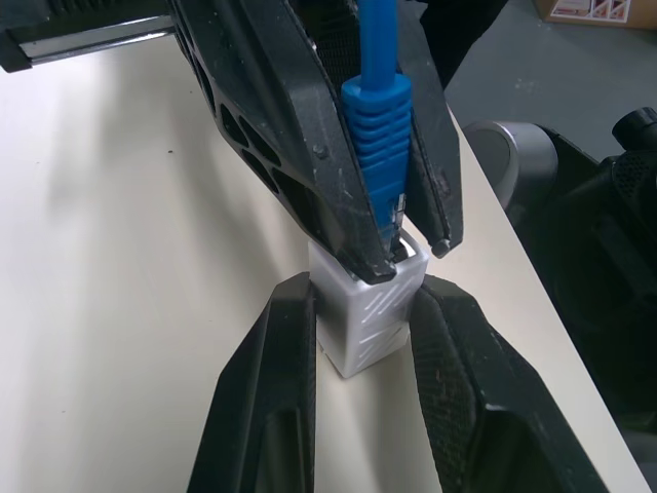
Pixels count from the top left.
Quick one: depth of the surface at [469, 463]? No need to be exact.
Answer:
~6 cm
How distant is the surface at [99, 280] from the surface at [369, 342]? No need to be exact.
Answer:
~8 cm
Looking at this photo, what's the depth of the white coupler? No need to be exact. If it isn't there, say NOT_FOUND.
Answer:
~8 cm
